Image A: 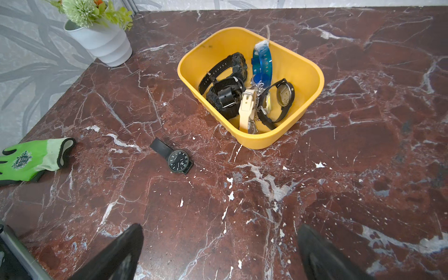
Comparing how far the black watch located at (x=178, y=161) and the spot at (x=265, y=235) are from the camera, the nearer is the spot at (x=265, y=235).
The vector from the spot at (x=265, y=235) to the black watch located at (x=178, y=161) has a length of 18 cm.
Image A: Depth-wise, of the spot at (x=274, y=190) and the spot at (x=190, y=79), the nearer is the spot at (x=274, y=190).
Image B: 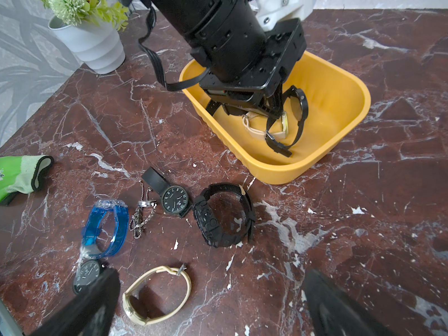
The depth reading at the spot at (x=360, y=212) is 23 cm.
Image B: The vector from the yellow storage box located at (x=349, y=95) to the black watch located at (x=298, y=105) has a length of 6 cm.
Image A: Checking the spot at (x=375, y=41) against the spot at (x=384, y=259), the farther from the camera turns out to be the spot at (x=375, y=41).
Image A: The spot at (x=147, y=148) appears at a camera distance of 33 cm.
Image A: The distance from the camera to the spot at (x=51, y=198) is 32 cm.
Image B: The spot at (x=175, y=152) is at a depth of 32 cm.
